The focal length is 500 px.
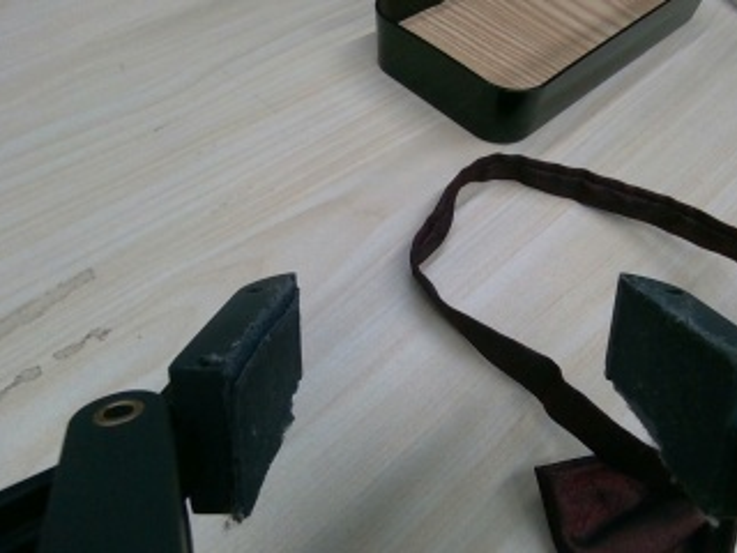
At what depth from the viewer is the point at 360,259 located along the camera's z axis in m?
0.196

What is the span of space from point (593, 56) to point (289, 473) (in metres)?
0.219

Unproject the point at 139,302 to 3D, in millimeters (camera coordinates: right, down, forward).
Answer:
(-82, 10, 187)

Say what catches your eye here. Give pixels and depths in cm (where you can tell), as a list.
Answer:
- dark bow tie (616, 508)
- tray (523, 58): 25.2 cm

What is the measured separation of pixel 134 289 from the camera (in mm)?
191

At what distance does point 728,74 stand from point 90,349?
0.339 meters

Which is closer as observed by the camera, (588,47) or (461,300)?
(461,300)

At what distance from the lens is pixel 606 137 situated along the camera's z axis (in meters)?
0.234

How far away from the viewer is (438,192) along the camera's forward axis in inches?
8.45

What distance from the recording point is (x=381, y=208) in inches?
8.28

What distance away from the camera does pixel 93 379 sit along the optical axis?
0.172 m

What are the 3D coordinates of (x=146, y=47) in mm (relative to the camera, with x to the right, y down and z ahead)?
(-115, -119, 270)

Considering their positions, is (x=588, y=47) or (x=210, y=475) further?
(x=588, y=47)

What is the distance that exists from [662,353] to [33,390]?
18.3 centimetres

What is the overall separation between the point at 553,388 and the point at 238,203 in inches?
5.60

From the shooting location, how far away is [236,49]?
26.9cm

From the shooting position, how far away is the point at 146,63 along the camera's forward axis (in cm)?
26.2
